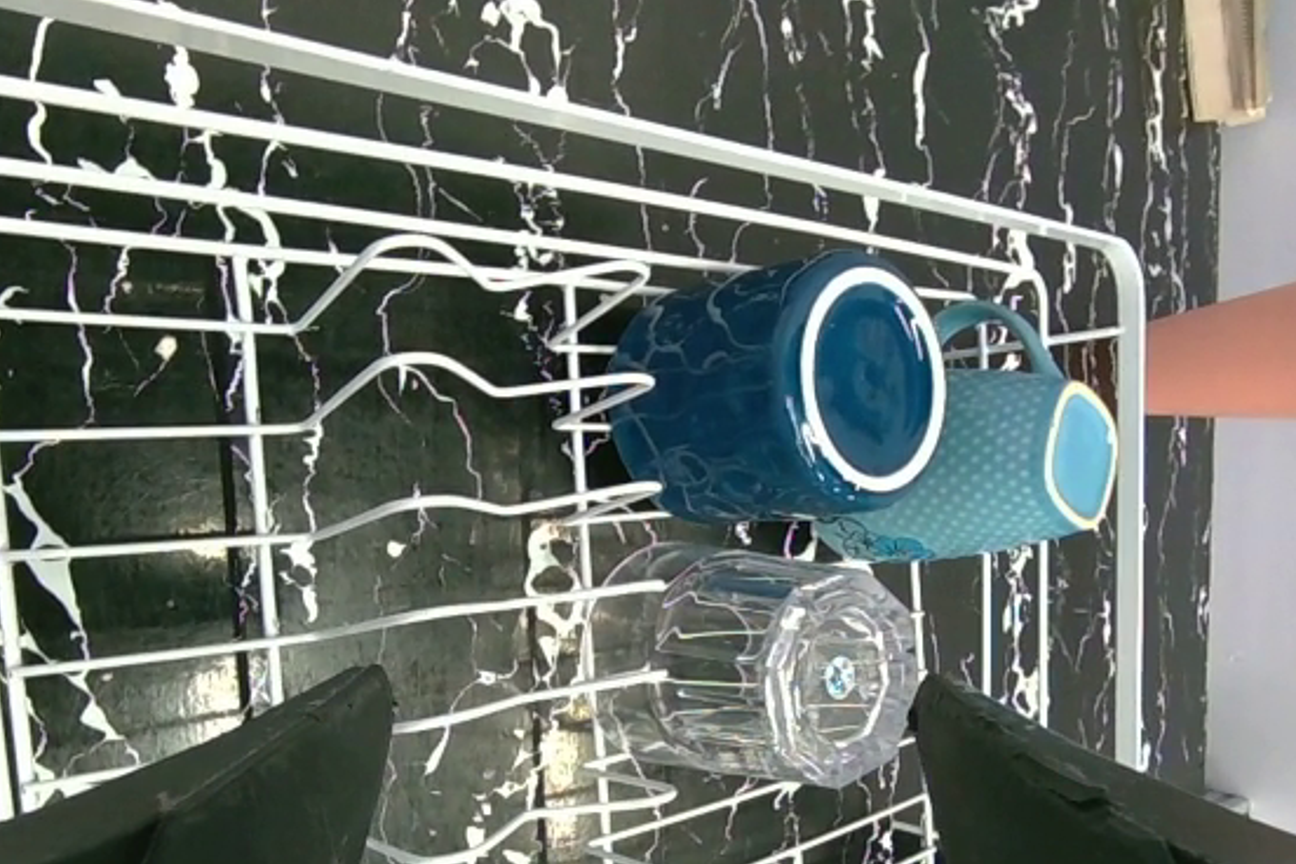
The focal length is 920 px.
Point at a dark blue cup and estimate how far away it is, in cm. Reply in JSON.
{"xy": [797, 400], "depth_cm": 26.7}
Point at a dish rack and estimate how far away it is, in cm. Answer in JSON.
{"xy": [292, 282], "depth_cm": 28.2}
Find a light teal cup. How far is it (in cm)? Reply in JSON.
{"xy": [1022, 470], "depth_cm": 32.2}
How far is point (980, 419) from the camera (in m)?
0.334
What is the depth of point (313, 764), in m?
0.112
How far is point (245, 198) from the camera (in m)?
0.269
